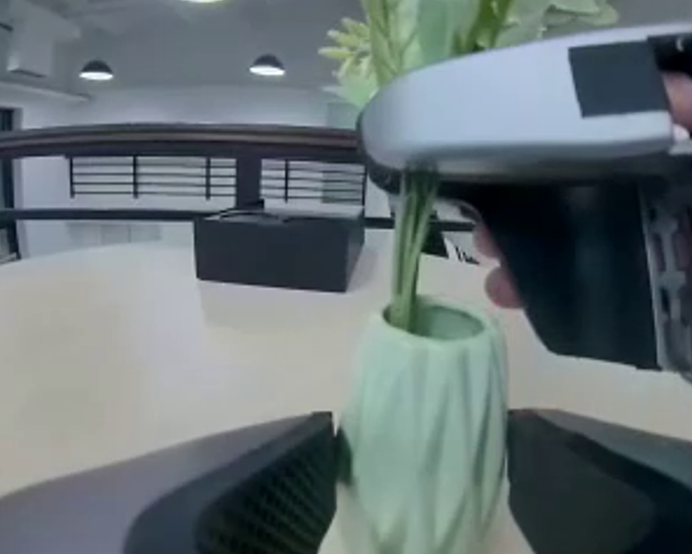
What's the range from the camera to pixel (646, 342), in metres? It's 0.097 m away.
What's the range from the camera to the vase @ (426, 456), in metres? It's 0.081 m away.
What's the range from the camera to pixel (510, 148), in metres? It's 0.070 m away.
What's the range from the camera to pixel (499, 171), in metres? It's 0.080 m away.
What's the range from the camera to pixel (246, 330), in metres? It's 0.341 m away.
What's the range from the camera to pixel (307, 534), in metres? It's 0.082 m away.
